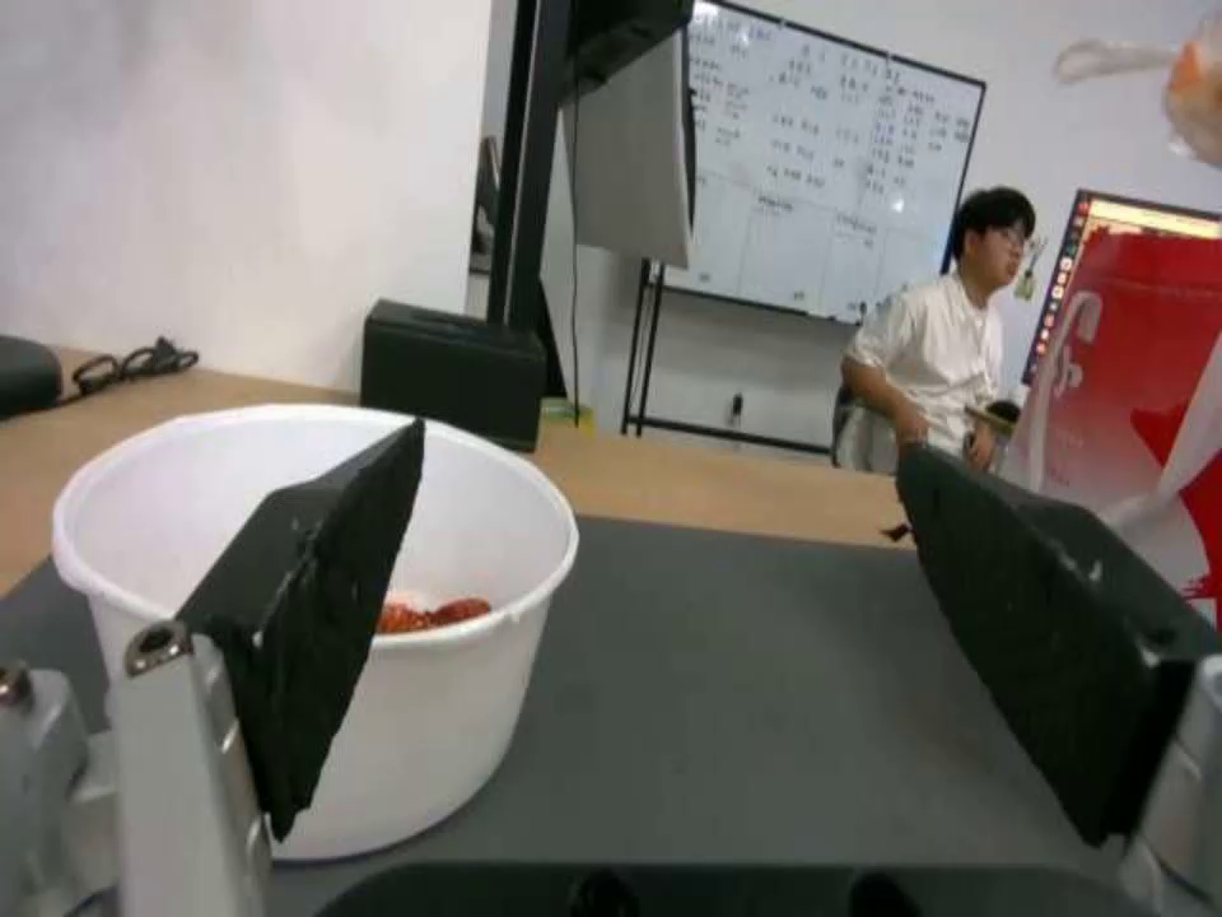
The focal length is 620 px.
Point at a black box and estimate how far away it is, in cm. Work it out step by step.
Pixel: (460, 371)
Edges: (363, 351), (541, 395)
Size in pixels = √((541 - 363)² + (395 - 351)²) = 183 px
Physical size ≈ 19.9 cm
Distance = focal length × physical size / size in pixels = 620 × 19.9 / 183 = 67.4 cm
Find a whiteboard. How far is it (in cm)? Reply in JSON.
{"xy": [834, 142], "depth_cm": 295.0}
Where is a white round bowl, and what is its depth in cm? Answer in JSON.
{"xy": [147, 517], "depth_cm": 31.0}
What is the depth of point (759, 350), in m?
3.31
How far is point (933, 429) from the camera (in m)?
2.12
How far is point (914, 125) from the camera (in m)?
3.00
